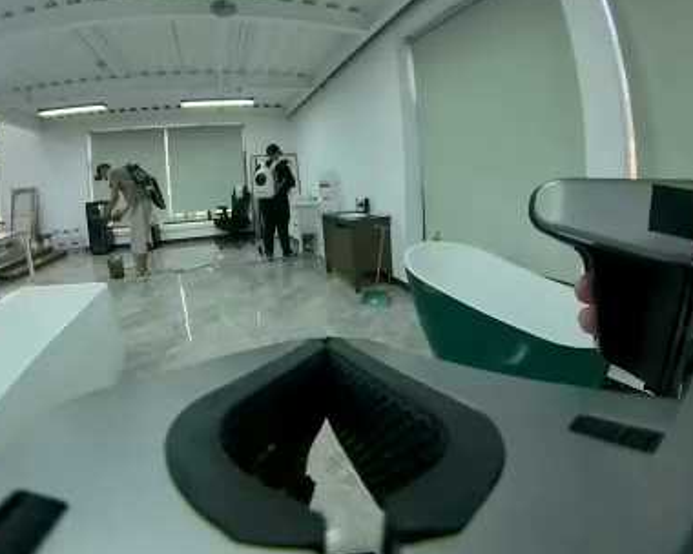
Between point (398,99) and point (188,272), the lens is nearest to point (398,99).
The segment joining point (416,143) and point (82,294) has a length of 296 centimetres.
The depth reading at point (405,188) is 256 centimetres.
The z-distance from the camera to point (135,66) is 229 centimetres.
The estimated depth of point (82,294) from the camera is 132 centimetres.
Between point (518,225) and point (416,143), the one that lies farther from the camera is point (416,143).
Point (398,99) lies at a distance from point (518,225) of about 165 centimetres.
